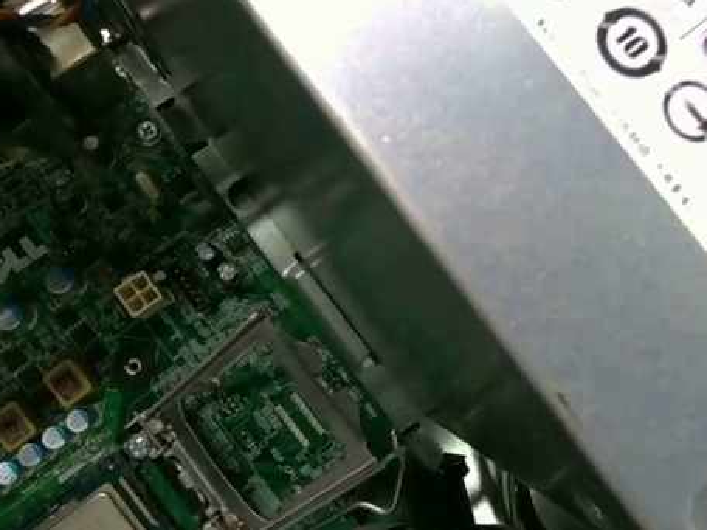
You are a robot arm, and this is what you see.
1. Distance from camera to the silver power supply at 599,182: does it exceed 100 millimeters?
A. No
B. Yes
A.
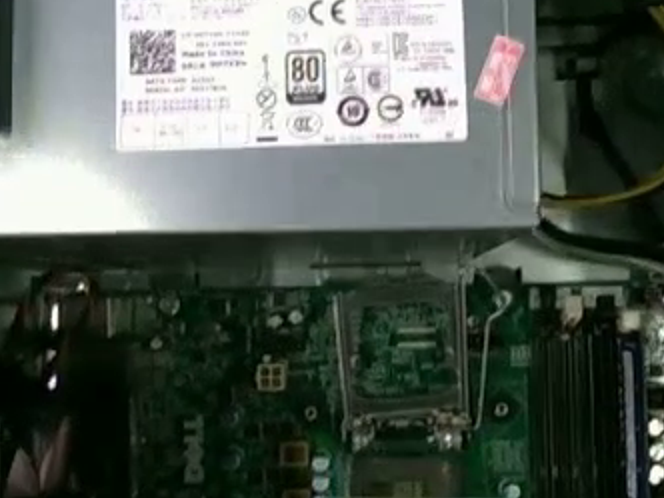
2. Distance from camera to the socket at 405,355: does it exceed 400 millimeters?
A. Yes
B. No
B.
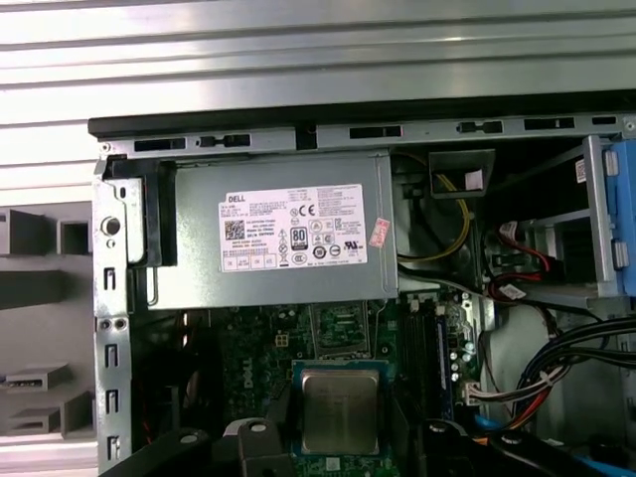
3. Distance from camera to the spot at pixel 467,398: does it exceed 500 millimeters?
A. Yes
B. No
B.
